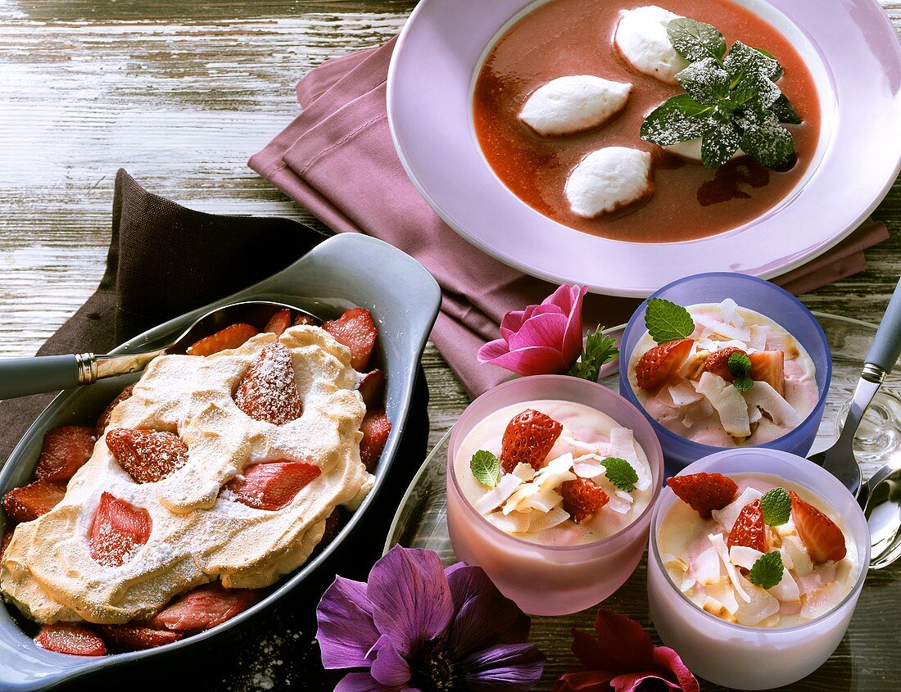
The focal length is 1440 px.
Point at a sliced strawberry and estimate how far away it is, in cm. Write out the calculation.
Position in the image: (204, 608)
Opposite edges: (147, 623), (257, 594)
Apparent size = √((257 − 147)² + (623 − 594)²) = 114 px
True size ≈ 4.5 cm
Depth = focal length × true size ÷ apparent size = 1440 × 4.5 ÷ 114 = 56.8 cm
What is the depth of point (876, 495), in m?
0.59
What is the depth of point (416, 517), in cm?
60.5
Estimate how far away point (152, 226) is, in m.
0.69
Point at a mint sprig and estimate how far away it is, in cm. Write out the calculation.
Position in the image: (726, 101)
Opposite edges: (667, 34), (790, 164)
Apparent size = √((790 − 667)² + (164 − 34)²) = 179 px
True size ≈ 8.8 cm
Depth = focal length × true size ÷ apparent size = 1440 × 8.8 ÷ 179 = 70.8 cm
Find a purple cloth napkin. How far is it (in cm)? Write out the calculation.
Position in the image: (397, 214)
Opposite edges: (267, 146), (853, 273)
Apparent size = √((853 − 267)² + (273 − 146)²) = 600 px
True size ≈ 31.2 cm
Depth = focal length × true size ÷ apparent size = 1440 × 31.2 ÷ 600 = 74.9 cm
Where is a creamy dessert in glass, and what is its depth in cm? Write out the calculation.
Position in the image: (552, 490)
Opposite edges: (547, 377), (558, 612)
Apparent size = √((558 − 547)² + (612 − 377)²) = 235 px
True size ≈ 8.9 cm
Depth = focal length × true size ÷ apparent size = 1440 × 8.9 ÷ 235 = 54.5 cm
